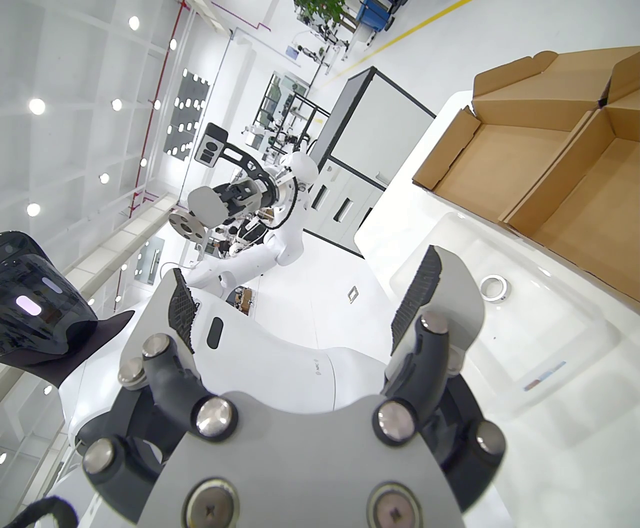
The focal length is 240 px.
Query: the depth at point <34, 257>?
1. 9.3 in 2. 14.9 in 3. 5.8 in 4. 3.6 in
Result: 2. 14.9 in
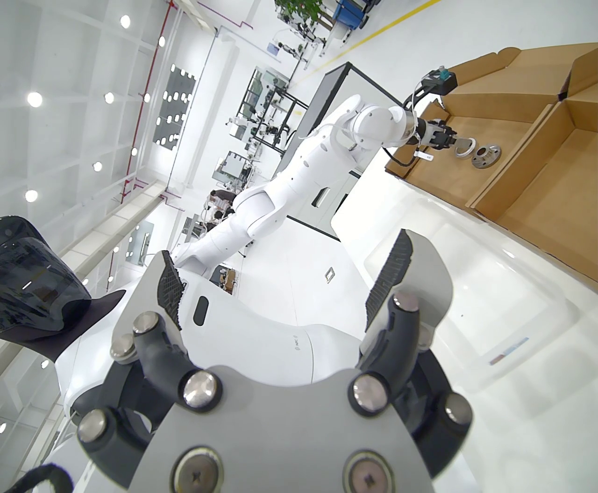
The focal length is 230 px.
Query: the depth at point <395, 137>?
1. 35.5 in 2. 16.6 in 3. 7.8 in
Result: 2. 16.6 in
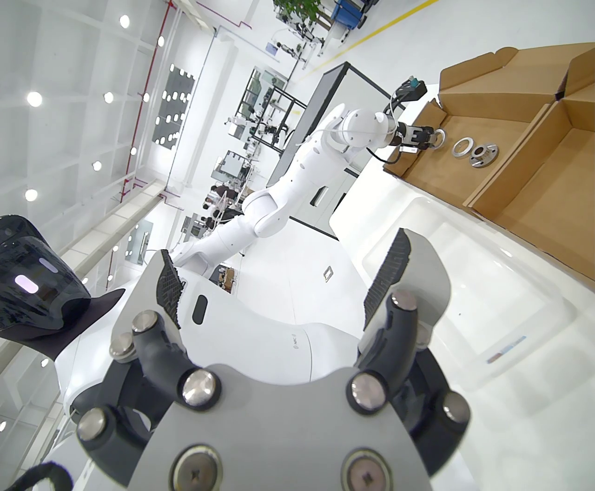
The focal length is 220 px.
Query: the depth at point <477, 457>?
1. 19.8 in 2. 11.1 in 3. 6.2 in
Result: 2. 11.1 in
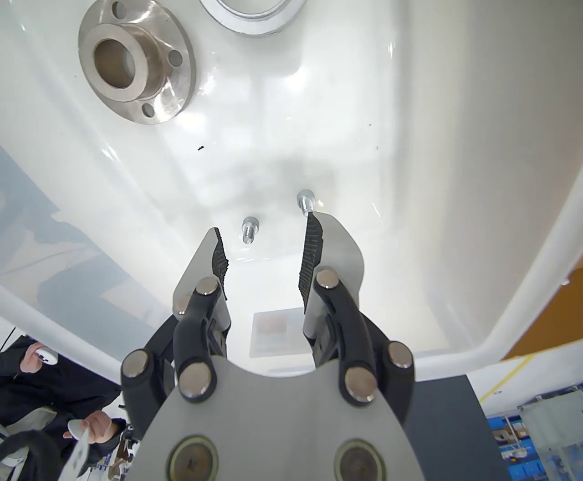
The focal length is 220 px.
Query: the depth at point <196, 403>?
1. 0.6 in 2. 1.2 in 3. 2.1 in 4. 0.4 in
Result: 3. 2.1 in
